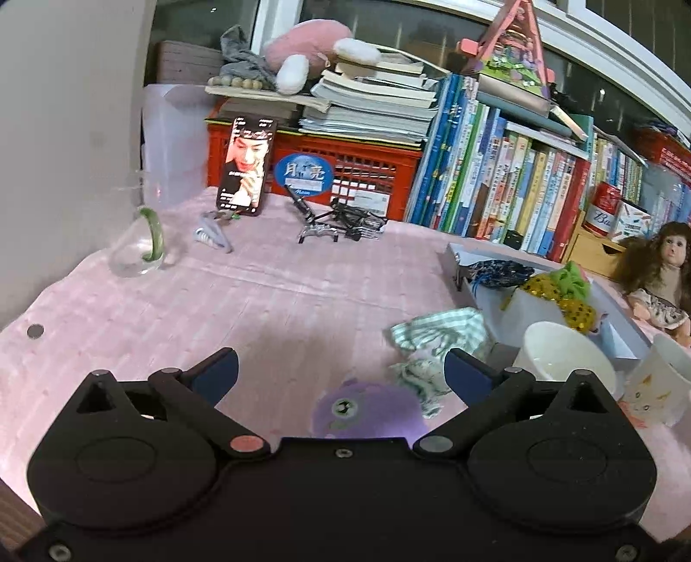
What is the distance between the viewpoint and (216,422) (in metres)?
0.066

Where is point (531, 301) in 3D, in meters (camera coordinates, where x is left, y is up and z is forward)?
(-0.194, -0.030, 0.292)

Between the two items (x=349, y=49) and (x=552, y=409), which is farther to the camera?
(x=349, y=49)

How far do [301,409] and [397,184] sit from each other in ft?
1.393

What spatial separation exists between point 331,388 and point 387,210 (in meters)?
0.391

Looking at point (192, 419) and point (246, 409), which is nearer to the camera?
point (192, 419)

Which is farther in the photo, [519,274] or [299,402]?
[519,274]

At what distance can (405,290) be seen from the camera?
1.215 feet

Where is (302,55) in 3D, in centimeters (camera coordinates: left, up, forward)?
(6.8, 35.7, 44.1)

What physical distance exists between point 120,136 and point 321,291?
320 mm

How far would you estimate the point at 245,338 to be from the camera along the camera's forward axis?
0.843 ft

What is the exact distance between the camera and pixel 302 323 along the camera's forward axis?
0.946 feet

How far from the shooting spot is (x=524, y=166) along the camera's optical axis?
54.1 cm

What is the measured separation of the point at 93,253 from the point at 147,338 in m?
0.175

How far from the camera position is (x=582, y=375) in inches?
3.03

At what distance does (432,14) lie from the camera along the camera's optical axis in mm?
589

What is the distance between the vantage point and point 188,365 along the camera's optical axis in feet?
0.713

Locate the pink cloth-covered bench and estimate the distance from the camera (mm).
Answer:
(259, 303), 304 mm
